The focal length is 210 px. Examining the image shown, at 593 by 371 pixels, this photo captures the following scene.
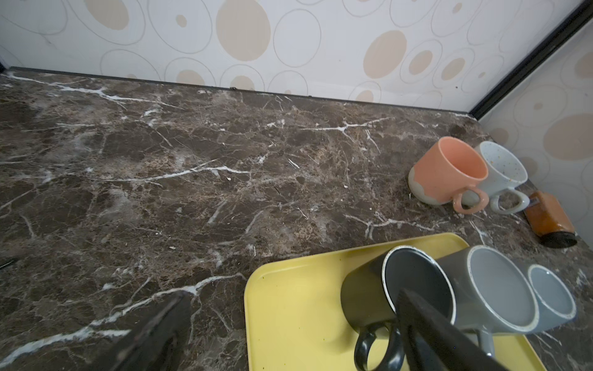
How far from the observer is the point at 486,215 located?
431mm

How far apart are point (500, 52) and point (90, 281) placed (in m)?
0.94

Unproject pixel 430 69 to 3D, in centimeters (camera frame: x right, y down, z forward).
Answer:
(36.7, -29.4, 55.7)

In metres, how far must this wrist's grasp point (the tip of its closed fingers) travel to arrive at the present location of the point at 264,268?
0.18

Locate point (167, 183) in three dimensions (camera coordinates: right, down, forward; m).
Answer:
(-0.189, -0.003, 0.309)

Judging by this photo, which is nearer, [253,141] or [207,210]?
[207,210]

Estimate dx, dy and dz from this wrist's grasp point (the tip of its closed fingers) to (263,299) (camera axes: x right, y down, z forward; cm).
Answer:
(-3.7, 7.9, 15.9)

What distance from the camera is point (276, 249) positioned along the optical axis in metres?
0.29

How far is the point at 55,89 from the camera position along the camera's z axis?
13.90 inches

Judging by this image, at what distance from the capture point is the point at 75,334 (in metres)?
0.20

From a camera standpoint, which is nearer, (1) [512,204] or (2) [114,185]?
(2) [114,185]

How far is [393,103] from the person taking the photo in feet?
2.04

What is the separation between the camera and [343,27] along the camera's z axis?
17.41 inches

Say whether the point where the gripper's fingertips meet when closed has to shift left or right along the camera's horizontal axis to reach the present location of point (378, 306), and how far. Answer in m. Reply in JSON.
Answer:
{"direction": "right", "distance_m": 0.084}

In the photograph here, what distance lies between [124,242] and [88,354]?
0.343 feet

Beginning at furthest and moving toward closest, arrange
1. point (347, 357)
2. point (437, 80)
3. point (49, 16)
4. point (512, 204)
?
point (437, 80) → point (512, 204) → point (49, 16) → point (347, 357)

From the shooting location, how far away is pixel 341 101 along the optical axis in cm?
53.5

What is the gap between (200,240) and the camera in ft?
0.91

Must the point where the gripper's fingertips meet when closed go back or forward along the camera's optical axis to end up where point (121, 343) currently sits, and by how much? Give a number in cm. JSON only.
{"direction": "back", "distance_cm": 2.9}

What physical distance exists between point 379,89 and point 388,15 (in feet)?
0.55

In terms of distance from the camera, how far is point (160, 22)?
0.38 meters

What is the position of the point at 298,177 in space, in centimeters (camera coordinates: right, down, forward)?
(0.7, -1.3, 37.0)

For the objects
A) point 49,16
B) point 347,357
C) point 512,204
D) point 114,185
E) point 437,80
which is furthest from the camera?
point 437,80

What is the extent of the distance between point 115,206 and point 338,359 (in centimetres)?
33.4

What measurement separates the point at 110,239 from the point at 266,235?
19.1 cm

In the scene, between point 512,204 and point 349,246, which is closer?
point 349,246

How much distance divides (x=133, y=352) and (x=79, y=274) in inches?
10.13
